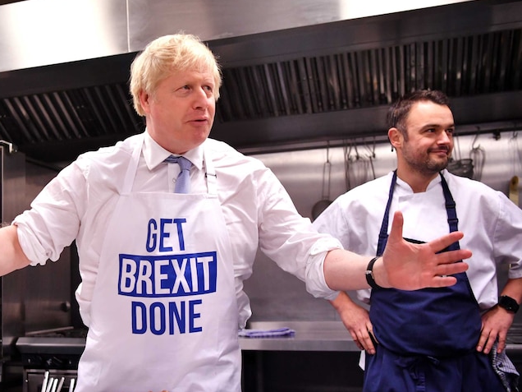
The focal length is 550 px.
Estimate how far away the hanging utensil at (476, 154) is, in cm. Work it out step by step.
Edge pixels: (475, 135), (480, 180)
Actual size ≈ 25.7 cm
Size in the image = √((480 − 475)² + (180 − 135)²) = 45 px
Distance from the camera = focal length × actual size ÷ size in the image = 550 × 25.7 ÷ 45 = 314.1 cm
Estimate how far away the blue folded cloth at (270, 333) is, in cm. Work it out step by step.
Edge pixels: (238, 334), (295, 332)
Actual size ≈ 28.5 cm
Size in the image = √((295 − 238)² + (334 − 332)²) = 57 px
Distance from the camera = focal length × actual size ÷ size in the image = 550 × 28.5 ÷ 57 = 275.0 cm
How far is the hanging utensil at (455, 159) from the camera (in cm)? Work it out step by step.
Edge pixels: (457, 136), (457, 176)
Actual size ≈ 21.6 cm
Size in the image = 176 − 136 = 40 px
Distance from the camera = focal length × actual size ÷ size in the image = 550 × 21.6 ÷ 40 = 297.0 cm
